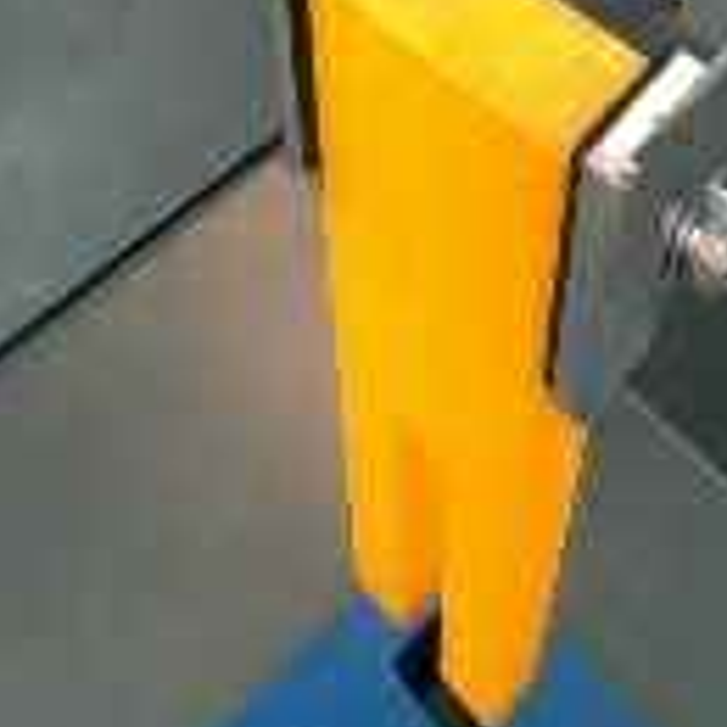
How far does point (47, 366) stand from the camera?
0.497 metres

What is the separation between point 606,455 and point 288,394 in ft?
0.566

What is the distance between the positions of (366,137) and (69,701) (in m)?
0.323

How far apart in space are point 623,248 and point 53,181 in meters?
0.468

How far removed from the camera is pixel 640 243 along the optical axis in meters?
0.108

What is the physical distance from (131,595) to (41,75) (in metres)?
0.242

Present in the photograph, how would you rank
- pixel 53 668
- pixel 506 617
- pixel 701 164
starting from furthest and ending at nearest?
pixel 53 668 → pixel 506 617 → pixel 701 164

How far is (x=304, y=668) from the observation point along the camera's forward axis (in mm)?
349

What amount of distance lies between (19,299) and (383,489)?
369mm

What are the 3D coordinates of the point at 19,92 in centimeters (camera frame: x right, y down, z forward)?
(-19.7, -11.6, 51.5)

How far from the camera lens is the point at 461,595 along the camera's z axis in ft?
0.640

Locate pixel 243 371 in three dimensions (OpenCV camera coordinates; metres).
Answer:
(-0.066, 0.004, 0.489)

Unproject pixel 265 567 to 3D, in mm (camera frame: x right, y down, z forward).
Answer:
(-47, 75, 427)

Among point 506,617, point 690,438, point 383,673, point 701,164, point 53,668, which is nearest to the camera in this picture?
point 701,164

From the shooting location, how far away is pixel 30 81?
20.37 inches

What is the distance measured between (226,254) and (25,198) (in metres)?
0.115

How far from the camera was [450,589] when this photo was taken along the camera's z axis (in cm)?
19.9

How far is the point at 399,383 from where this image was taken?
0.169 m

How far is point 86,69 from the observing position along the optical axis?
0.531m

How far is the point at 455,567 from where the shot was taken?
7.51 inches

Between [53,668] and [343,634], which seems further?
[53,668]

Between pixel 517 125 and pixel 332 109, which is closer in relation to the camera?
pixel 517 125

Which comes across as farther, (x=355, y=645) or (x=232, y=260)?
(x=232, y=260)
